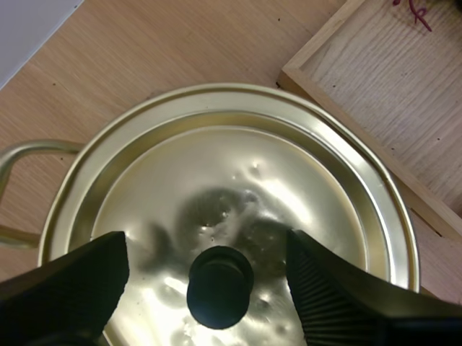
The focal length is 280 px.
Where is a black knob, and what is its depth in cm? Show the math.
Pixel: (220, 286)
Opposite edges: (209, 327), (228, 246)
Size in pixels = √((228 - 209)² + (327 - 246)²) = 83 px
Actual size ≈ 3.2 cm
Distance = focal length · actual size / size in pixels = 280 · 3.2 / 83 = 10.8 cm
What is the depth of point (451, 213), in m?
0.171
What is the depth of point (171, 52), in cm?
20.4
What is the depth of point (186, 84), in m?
0.203
